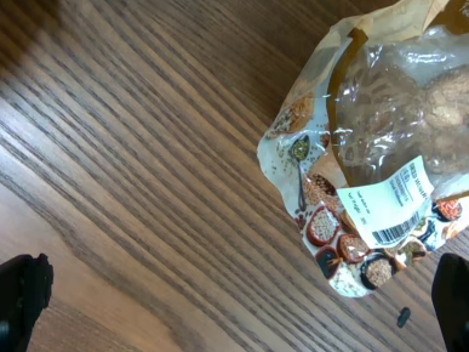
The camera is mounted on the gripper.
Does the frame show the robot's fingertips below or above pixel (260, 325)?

Above.

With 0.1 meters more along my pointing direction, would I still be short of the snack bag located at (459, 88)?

No.

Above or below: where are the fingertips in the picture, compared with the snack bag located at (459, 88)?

Below.

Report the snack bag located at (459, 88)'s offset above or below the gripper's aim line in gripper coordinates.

0.022 meters up.

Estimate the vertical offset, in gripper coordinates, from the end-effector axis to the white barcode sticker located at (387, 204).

0.031 meters down.

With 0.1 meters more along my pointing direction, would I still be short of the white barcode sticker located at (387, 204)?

No.

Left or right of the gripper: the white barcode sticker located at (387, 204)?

Right.

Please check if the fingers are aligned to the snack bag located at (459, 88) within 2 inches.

No.

